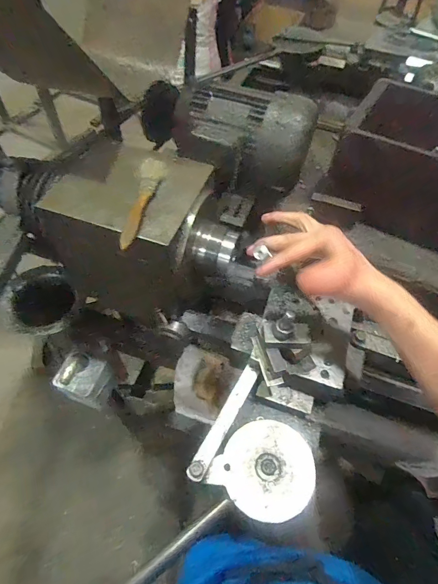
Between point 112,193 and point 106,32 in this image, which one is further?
point 106,32

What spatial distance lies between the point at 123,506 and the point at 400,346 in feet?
4.285

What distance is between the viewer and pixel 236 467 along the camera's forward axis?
385 millimetres

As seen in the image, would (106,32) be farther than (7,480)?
No

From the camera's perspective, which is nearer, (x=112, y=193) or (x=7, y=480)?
(x=112, y=193)

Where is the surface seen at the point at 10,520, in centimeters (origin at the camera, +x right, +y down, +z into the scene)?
(-70.1, 77.0, 115.8)

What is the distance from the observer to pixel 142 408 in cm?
123.4

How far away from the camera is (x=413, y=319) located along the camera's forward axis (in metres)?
0.328

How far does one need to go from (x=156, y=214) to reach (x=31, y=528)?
50.86 inches

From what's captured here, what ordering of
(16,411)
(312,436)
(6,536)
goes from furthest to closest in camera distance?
(16,411) > (6,536) > (312,436)

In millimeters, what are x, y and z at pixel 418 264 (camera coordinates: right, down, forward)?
(393, -53, 677)

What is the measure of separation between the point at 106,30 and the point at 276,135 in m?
0.380

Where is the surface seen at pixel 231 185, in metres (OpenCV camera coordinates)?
(0.025, -0.213, 0.688)

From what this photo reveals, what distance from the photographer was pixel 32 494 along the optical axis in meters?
1.202

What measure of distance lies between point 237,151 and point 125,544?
1353 millimetres

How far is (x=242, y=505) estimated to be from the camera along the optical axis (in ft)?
1.201

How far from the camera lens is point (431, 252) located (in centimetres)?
68.1

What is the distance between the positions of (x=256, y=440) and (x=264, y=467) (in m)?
0.029

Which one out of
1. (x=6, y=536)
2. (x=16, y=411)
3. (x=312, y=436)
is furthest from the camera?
(x=16, y=411)

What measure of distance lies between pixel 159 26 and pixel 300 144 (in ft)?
1.178

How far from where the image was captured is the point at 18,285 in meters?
0.654

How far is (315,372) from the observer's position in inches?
16.31

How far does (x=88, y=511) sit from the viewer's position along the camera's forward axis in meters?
1.223
